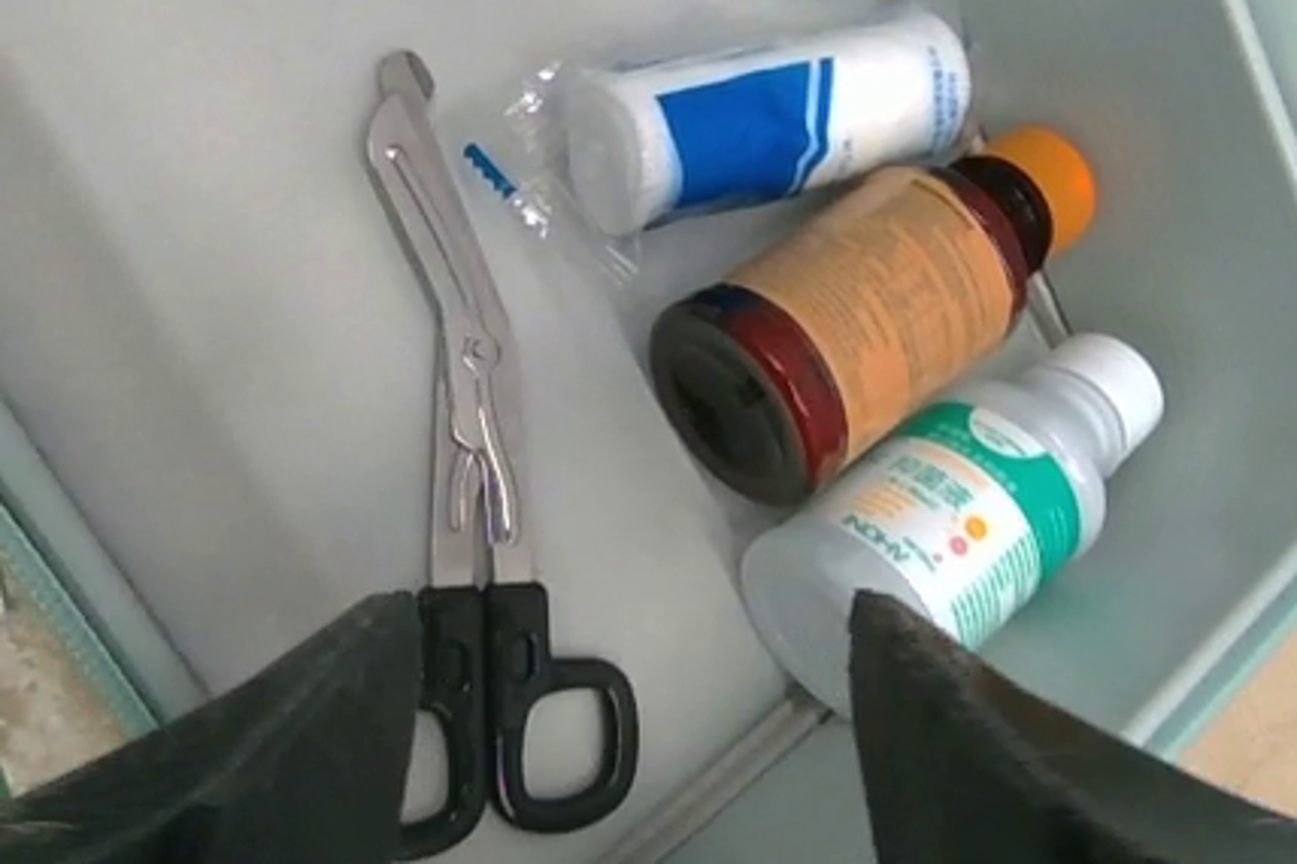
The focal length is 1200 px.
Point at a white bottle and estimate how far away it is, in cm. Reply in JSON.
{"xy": [977, 501], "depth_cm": 22.9}
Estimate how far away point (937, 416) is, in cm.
24.5
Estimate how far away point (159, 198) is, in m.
0.202
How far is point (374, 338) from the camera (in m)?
0.219
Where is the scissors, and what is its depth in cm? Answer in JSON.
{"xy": [492, 668], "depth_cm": 22.0}
